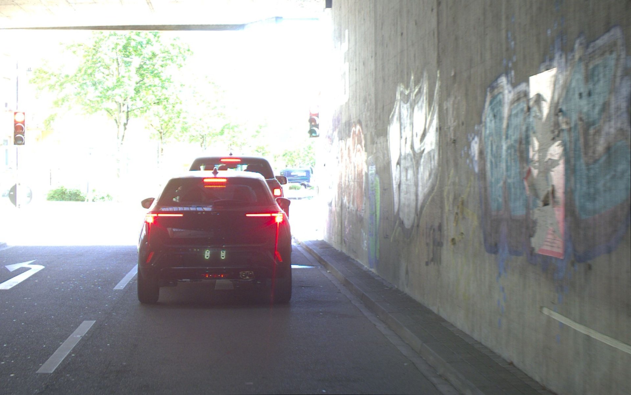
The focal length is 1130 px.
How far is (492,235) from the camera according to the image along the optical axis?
9224mm

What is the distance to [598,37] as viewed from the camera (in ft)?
21.3

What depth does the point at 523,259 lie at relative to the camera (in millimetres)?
8334

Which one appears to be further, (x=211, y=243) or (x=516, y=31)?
(x=211, y=243)

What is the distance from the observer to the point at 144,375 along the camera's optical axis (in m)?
8.60

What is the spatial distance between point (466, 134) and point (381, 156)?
586cm

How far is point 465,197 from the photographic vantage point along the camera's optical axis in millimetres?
10263

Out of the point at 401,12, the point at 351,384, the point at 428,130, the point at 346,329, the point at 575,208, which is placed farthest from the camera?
the point at 401,12

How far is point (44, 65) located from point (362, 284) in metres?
57.9

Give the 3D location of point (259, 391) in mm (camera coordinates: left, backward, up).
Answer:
(384, -8020, -1401)

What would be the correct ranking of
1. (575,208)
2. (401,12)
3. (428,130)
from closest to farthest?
(575,208)
(428,130)
(401,12)

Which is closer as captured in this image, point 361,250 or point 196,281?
point 196,281

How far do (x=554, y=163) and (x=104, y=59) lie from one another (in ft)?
186

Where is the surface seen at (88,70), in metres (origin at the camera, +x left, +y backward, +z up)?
(12.55, -62.97, 6.84)

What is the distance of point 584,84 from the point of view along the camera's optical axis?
6.74 meters

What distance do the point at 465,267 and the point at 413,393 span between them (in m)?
2.54

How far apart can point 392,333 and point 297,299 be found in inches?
90.2

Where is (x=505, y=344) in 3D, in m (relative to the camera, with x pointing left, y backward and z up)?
(-1.49, -8.73, -1.16)

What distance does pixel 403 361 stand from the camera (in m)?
9.20

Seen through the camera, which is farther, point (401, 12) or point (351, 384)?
point (401, 12)

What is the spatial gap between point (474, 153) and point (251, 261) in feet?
11.7

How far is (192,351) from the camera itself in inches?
384

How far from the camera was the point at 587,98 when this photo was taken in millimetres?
6700
